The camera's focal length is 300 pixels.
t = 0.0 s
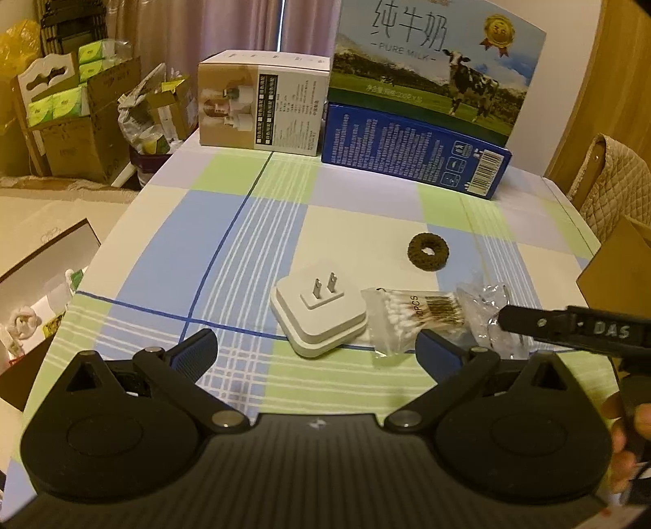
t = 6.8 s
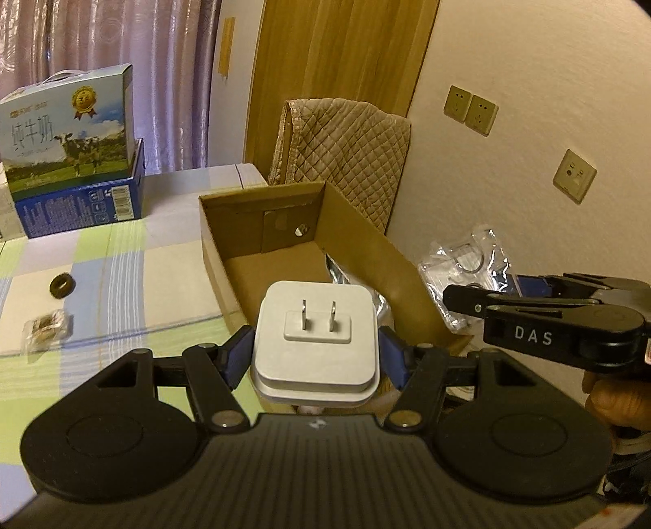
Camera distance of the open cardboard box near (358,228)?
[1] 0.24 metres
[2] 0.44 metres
[2] 0.44 metres
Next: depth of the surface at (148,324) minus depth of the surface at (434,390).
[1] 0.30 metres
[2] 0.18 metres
[1] 0.30 metres
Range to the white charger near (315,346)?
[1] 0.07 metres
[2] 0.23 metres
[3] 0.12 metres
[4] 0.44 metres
[3] 0.12 metres
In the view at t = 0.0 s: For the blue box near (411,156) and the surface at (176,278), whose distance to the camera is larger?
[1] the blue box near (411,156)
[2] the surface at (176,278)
[1] the blue box near (411,156)
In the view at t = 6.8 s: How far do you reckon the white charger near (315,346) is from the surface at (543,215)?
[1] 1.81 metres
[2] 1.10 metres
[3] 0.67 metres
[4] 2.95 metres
[3] 0.67 metres
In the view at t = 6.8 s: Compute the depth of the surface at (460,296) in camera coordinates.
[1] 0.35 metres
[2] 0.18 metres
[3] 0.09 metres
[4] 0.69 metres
[2] 0.18 metres
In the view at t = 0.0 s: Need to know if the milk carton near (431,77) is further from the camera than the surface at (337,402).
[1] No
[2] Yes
[2] Yes
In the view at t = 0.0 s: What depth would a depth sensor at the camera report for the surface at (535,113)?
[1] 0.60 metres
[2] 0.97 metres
[1] 0.60 metres
